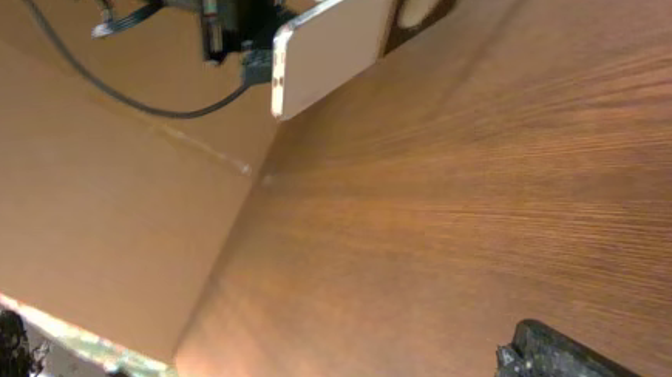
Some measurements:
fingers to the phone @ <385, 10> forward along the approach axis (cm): 22.9
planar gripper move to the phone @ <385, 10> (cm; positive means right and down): 6.4, -2.7
